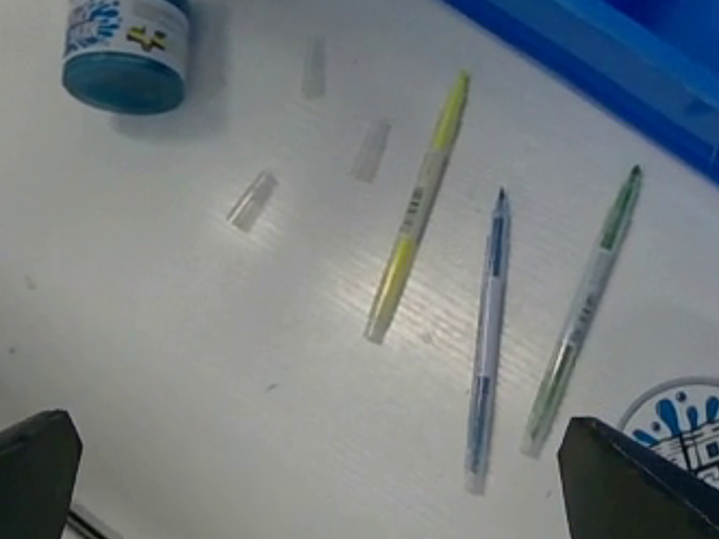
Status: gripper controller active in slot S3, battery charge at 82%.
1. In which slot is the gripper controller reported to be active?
Slot S3.
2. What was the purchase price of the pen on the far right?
The photo cannot show that.
3. Work out how far the green pen near (587, 305) is from the camera's viewpoint. Give it in cm. Format: JSON
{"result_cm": 39.5}
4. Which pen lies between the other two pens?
The blue pen.
5. how far apart the yellow pen near (415, 205) and the surface at (316, 205)
Give it in cm. Format: JSON
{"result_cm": 5.5}
6. In this picture, how far from the camera is the surface at (172, 329)? Give it in cm. Format: JSON
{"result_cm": 45.5}
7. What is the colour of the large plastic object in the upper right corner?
Blue.
